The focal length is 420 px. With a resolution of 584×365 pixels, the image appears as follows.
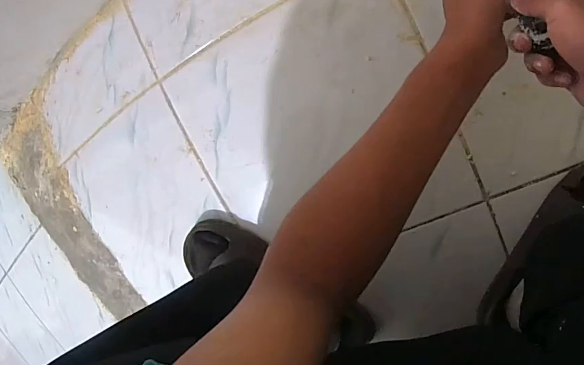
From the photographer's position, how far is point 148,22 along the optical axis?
1.546 feet

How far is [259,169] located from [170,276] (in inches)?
9.51

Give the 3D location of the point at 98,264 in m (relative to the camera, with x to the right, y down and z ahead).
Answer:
(-0.333, 0.125, 0.641)

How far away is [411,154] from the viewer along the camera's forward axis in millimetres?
286

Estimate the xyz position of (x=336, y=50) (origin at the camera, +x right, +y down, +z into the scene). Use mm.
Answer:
(42, -139, 425)

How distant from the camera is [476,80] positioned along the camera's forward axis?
286 millimetres

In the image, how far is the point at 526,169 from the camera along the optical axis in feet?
1.34

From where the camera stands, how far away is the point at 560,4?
0.20m

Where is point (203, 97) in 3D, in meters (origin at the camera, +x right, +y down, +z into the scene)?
(-0.109, -0.100, 0.489)

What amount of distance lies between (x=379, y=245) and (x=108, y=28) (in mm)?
438

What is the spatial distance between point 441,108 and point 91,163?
504 millimetres

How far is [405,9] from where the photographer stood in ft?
1.28

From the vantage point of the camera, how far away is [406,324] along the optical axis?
51.3 centimetres

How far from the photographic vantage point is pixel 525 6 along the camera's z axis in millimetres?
238

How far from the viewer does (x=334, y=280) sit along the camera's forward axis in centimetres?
29.0
